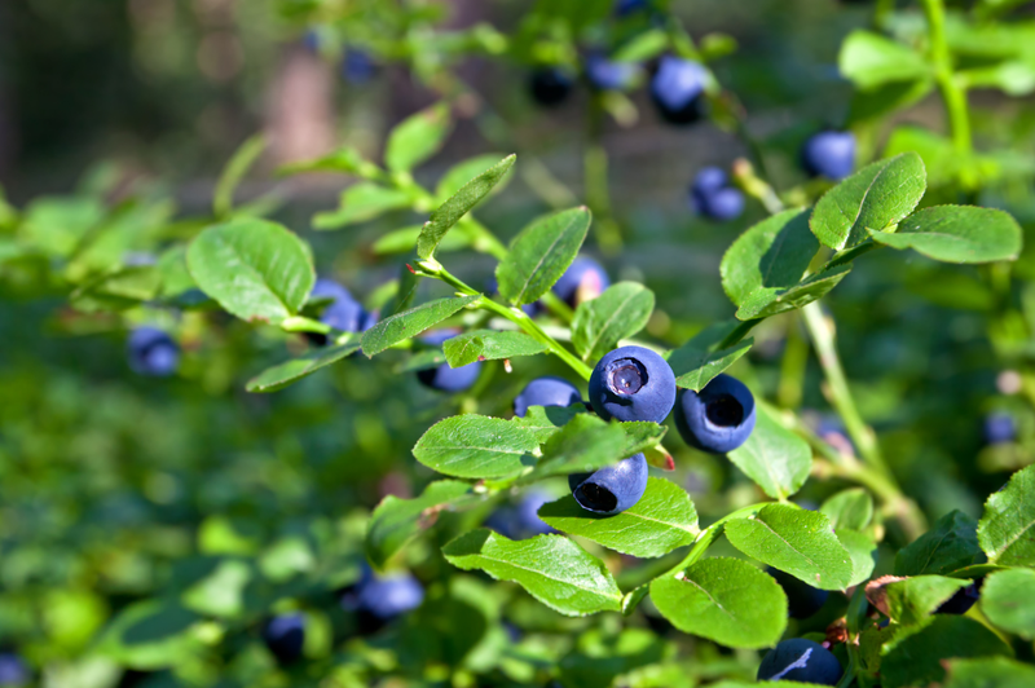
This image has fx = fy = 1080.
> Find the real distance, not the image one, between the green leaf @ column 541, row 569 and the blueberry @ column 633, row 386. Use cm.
Roughly 2.1 cm in a straight line.
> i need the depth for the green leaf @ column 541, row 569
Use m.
The depth is 0.112 m.
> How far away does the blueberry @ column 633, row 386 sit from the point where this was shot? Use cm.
The depth is 11.2 cm.
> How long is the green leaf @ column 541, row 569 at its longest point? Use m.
I'd say 0.019 m.
